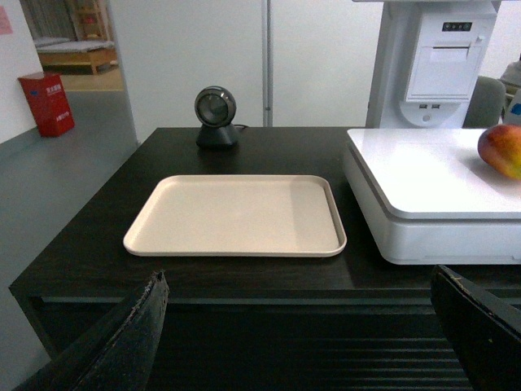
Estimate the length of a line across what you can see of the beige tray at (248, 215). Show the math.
Actual span ≈ 29.9 cm
Endpoints: (138, 215), (338, 215)
Apparent span = 338 - 138 = 200 px
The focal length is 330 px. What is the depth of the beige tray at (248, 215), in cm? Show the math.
Distance from the camera = focal length * actual span / apparent span = 330 * 29.9 / 200 = 49.3 cm
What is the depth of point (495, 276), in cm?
39.2
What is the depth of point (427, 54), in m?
0.56
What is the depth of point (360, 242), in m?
0.45
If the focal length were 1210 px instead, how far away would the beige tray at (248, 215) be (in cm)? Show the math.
Distance from the camera = focal length * actual span / apparent span = 1210 * 29.9 / 200 = 180.9 cm
